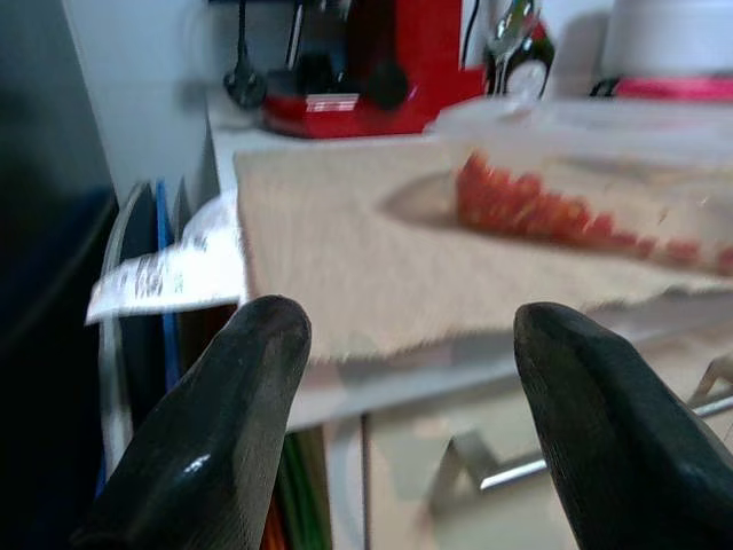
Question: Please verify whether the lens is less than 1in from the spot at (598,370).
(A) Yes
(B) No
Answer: (B)

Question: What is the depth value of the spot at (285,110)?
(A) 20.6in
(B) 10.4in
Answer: (A)

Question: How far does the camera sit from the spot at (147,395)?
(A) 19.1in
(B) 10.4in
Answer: (B)

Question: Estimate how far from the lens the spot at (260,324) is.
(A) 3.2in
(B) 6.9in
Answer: (A)

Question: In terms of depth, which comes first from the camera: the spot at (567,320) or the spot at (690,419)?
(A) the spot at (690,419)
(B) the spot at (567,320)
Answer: (A)

